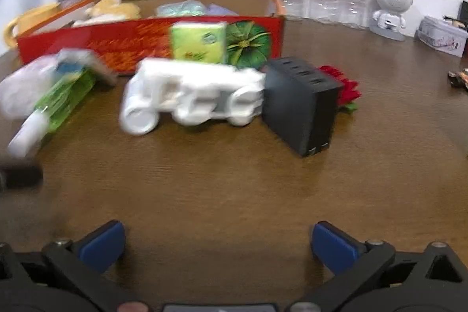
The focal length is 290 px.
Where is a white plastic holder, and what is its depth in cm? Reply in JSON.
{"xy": [196, 98], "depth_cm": 20.5}
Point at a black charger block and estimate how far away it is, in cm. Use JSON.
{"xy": [301, 103], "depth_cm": 19.1}
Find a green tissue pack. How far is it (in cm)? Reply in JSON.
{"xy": [198, 41], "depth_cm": 25.8}
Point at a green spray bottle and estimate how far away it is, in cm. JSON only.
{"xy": [57, 106], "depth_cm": 23.1}
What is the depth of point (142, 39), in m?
0.280
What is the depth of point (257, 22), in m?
0.261
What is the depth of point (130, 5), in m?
0.417
